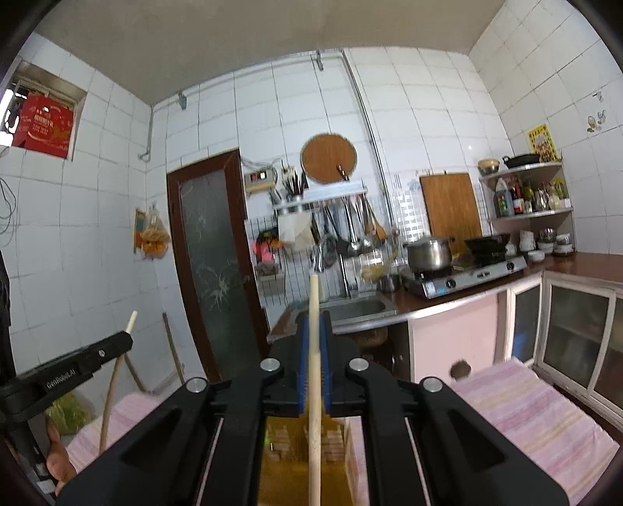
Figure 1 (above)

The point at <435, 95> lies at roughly five feet from the camera.
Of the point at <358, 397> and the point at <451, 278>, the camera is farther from the point at <451, 278>.
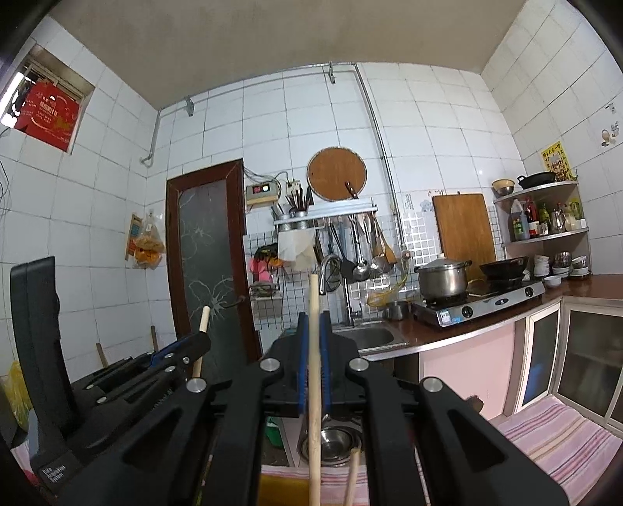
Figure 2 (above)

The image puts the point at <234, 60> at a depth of four feet.
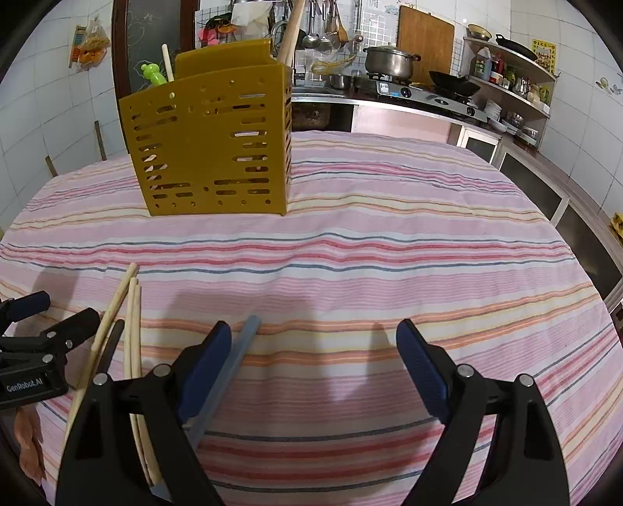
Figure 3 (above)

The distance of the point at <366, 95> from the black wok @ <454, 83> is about two feet.
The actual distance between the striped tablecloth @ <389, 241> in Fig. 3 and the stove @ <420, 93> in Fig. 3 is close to four feet.
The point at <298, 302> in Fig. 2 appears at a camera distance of five feet.
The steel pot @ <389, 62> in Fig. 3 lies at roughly three feet from the camera.
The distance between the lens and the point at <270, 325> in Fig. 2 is five feet.
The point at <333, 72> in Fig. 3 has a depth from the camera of four feet.
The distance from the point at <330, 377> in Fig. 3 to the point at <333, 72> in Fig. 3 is five feet.
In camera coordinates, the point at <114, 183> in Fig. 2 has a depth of four feet.
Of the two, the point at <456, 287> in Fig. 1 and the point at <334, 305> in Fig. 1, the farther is the point at <334, 305> in Fig. 1.
